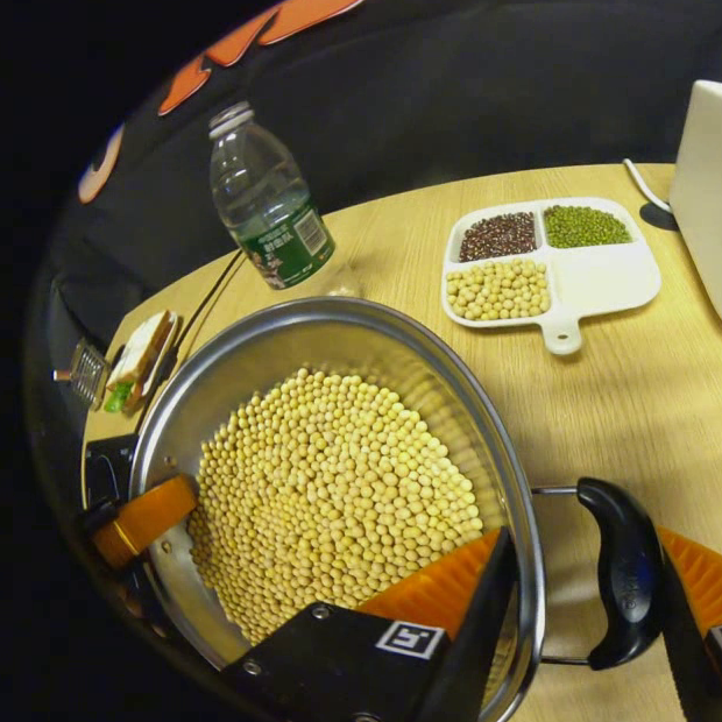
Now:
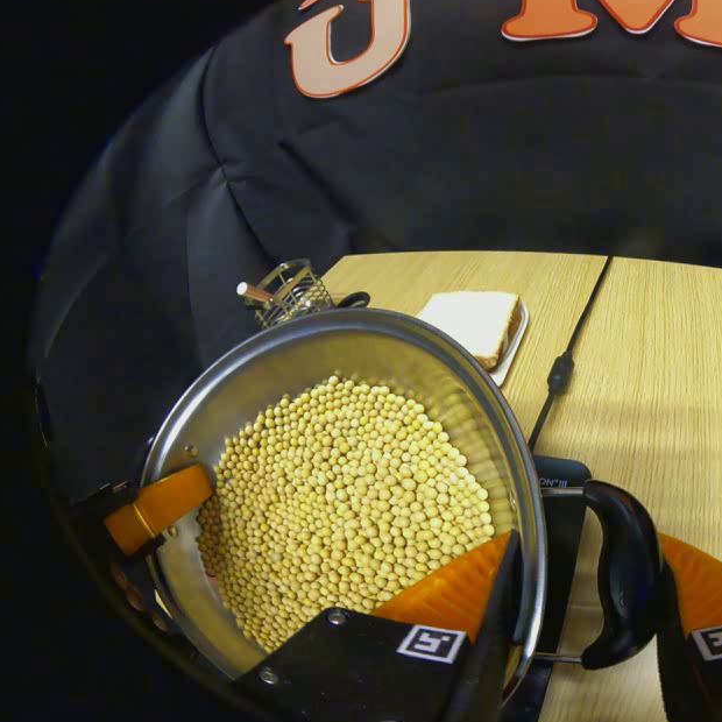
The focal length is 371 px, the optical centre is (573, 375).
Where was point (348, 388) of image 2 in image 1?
[319, 380]
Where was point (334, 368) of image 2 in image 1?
[302, 360]
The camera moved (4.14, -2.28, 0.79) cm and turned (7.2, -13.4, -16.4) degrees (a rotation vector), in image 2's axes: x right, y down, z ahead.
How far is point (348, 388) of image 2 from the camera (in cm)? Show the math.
In image 1: (319, 380)
Lens distortion: too large to triangulate
Depth ~ 22.0 cm
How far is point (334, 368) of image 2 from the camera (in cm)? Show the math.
In image 1: (302, 360)
Lens distortion: too large to triangulate
Depth ~ 21.3 cm
